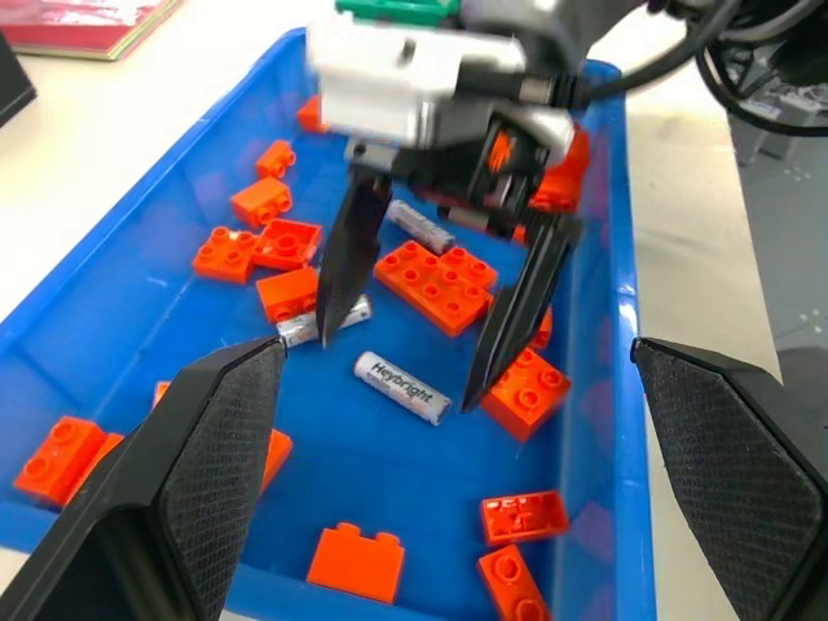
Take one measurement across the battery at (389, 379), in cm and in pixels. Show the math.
Real size ~ 4.6 cm
Edges: (359, 360), (444, 414)
Size in the image = sqrt((444 - 359)**2 + (414 - 360)**2) = 101 px
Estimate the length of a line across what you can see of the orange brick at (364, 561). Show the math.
Real size ~ 3.0 cm
Edges: (317, 549), (399, 571)
Size in the image = sqrt((399 - 317)**2 + (571 - 549)**2) = 85 px
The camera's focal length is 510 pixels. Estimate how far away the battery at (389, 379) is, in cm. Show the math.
Distance from the camera = focal length * real size / size in the image = 510 * 4.6 / 101 = 23.2 cm
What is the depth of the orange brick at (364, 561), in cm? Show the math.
Distance from the camera = focal length * real size / size in the image = 510 * 3.0 / 85 = 18.0 cm
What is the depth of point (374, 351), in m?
0.248
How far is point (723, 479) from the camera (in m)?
0.072
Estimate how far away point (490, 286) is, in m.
0.272
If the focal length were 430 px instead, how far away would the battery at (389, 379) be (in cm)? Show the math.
Distance from the camera = focal length * real size / size in the image = 430 * 4.6 / 101 = 19.6 cm
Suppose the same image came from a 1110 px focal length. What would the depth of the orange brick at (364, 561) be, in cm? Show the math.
Distance from the camera = focal length * real size / size in the image = 1110 * 3.0 / 85 = 39.2 cm
